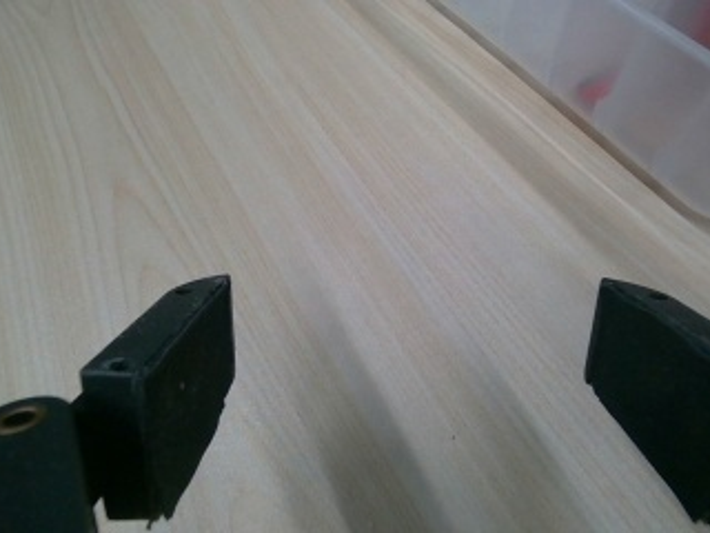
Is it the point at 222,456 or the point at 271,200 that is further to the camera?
the point at 271,200

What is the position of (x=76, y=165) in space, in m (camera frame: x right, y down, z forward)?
(-0.111, -0.040, 0.194)

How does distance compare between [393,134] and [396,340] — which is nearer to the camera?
[396,340]

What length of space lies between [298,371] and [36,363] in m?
0.084

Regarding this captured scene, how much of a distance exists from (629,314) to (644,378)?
0.011 metres

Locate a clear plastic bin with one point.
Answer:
(693,134)

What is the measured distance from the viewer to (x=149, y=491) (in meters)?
0.064

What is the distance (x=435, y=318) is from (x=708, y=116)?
0.087 m

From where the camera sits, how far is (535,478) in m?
0.118

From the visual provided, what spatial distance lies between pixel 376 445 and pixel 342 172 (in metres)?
0.095

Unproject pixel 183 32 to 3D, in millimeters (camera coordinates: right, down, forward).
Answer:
(-83, -113, 232)

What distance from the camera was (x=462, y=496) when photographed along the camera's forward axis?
118 mm

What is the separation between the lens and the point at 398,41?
0.209 meters

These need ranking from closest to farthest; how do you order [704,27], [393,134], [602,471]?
1. [602,471]
2. [704,27]
3. [393,134]

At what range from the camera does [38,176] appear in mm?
193

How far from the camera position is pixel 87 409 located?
63 millimetres

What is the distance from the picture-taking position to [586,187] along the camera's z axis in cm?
15.9

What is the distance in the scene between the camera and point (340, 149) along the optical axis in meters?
0.180
